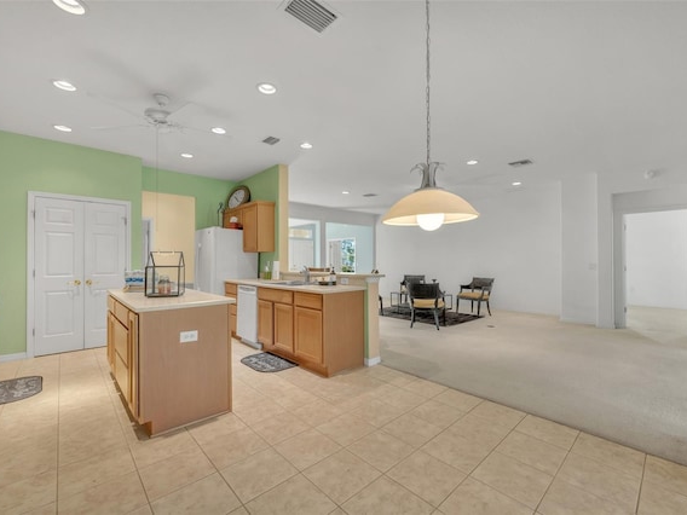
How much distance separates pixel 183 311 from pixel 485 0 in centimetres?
287

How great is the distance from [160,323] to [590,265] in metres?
6.81

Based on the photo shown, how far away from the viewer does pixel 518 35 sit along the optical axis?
7.27ft

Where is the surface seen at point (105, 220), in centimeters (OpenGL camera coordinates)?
(-333, 52, -465)

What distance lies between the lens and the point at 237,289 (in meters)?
4.84

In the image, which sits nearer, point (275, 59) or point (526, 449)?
point (526, 449)

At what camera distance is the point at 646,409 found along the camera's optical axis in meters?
2.59

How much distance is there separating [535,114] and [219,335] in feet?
12.4

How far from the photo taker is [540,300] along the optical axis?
711cm

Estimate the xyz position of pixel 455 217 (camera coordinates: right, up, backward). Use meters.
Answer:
(0.85, 0.31, -2.43)

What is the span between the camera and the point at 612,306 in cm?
559

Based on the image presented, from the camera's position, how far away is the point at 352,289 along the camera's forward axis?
3626 millimetres

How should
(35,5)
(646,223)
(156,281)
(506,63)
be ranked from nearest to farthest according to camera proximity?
(35,5)
(506,63)
(156,281)
(646,223)

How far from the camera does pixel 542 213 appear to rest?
7.10 meters

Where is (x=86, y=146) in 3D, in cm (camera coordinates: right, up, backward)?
(-348, 150, -450)

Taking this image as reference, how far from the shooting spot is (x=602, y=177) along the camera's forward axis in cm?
562

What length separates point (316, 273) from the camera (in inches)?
181

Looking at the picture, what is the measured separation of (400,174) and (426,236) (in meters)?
3.79

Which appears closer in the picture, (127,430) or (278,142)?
(127,430)

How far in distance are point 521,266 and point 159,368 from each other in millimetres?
7430

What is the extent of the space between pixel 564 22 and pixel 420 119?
1.57 m

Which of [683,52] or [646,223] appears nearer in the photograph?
[683,52]

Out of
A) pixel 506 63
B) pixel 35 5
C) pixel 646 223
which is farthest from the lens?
pixel 646 223
